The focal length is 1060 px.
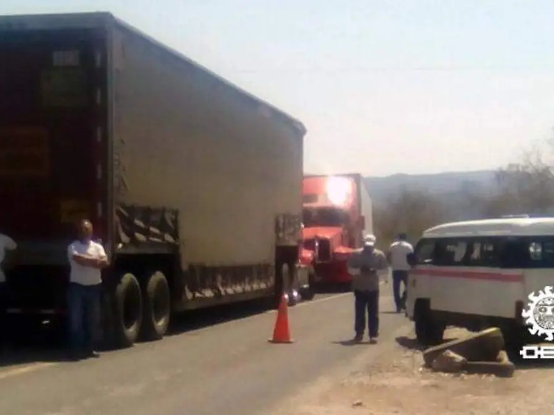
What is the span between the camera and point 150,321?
16.4 metres

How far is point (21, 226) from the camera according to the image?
1480 cm

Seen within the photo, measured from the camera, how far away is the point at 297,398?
11.1 meters

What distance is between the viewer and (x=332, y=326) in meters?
20.3

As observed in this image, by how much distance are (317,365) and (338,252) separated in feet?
66.5

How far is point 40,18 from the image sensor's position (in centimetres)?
1452

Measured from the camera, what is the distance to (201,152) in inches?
743

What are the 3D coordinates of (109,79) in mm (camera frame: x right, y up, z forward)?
(-2279, 1745, 14463)

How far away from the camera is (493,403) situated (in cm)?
1055

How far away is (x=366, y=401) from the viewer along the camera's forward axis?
426 inches

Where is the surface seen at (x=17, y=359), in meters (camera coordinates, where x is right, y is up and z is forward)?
(-3.38, -1.99, 13.82)

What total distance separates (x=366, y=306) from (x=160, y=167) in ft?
13.4

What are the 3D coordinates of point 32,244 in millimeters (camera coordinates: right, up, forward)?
(-3398, -518, 14726)

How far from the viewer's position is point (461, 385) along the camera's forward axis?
11733 mm

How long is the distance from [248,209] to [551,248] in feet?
31.8

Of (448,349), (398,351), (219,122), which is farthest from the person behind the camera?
(219,122)

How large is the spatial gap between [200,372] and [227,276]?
773 cm

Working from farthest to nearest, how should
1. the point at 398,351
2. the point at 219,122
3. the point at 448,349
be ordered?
the point at 219,122 → the point at 398,351 → the point at 448,349

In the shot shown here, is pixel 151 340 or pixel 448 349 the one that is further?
pixel 151 340

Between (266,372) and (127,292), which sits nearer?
(266,372)

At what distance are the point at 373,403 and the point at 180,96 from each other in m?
8.38

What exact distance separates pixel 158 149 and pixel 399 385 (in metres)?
6.47

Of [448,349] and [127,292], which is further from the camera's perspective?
[127,292]
